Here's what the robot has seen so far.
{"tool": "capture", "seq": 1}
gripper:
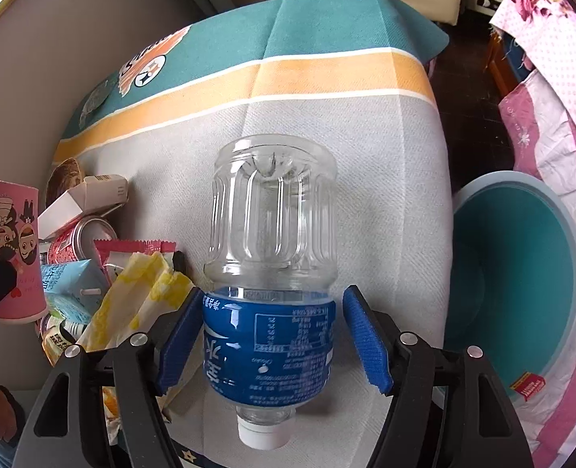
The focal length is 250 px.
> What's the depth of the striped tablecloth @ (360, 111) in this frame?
About 14.9 centimeters from the camera.
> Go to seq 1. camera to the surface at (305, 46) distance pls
About 17.6 centimeters from the camera.
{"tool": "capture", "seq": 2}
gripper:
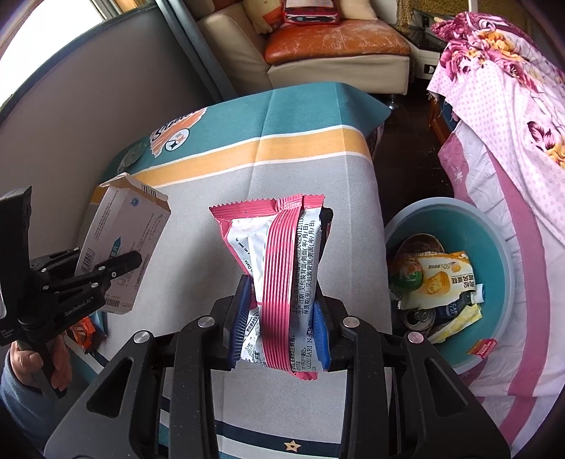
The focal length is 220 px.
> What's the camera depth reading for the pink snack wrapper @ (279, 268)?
Close to 9.4 centimeters.
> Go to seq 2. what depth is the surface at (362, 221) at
It's about 20.1 centimeters away.
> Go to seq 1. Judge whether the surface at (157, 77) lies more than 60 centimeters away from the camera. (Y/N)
N
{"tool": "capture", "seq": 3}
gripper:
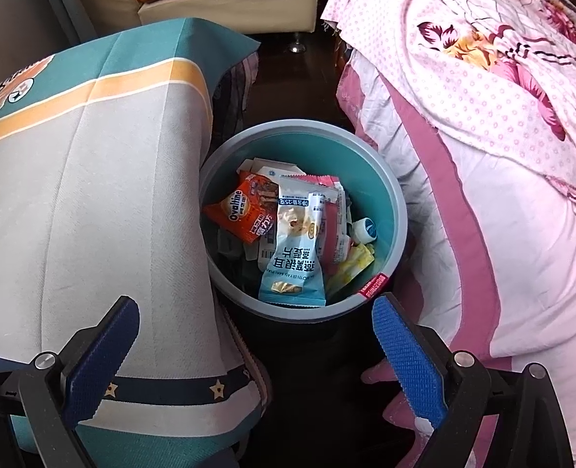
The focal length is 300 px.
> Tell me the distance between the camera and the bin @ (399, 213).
That's 30.7 centimeters.
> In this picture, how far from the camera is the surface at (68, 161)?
Depth: 25.5 centimeters.
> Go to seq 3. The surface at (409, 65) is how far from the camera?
The surface at (409, 65) sits about 32.1 centimeters away.
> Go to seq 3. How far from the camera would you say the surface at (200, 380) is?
Its depth is about 19.3 centimeters.
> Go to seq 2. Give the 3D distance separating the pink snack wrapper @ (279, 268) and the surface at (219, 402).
About 18.4 centimeters.
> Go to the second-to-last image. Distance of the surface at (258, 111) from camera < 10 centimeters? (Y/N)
N
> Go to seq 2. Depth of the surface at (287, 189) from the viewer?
The camera is 24.3 centimeters from the surface at (287, 189).
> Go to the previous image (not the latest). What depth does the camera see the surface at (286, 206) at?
About 11.1 centimeters from the camera.
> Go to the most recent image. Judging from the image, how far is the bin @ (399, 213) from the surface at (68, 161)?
I'd say 36.6 centimeters.
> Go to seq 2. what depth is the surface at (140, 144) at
Maybe 40.5 centimeters.
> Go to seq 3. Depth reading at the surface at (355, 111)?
Looks like 61.9 centimeters.
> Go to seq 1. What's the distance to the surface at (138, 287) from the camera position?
Close to 13.1 centimeters.
